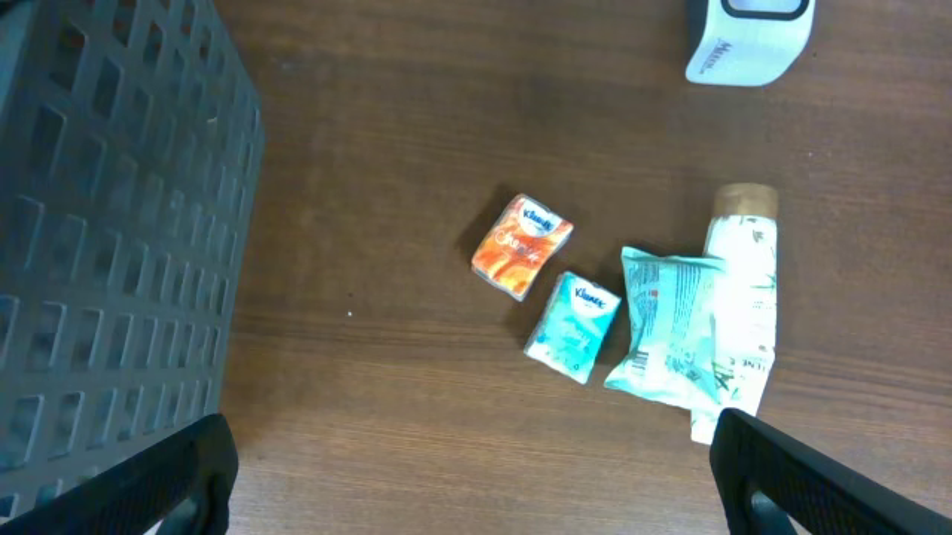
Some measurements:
For alignment with the white barcode scanner, what lateral step should the arm take?
Right: 22.8cm.
Say which of the small orange box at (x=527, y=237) and the cork-capped tube is closer to the gripper's fingertips.
The small orange box.
How far to go forward till I'm level with the white barcode scanner?
37.8cm.
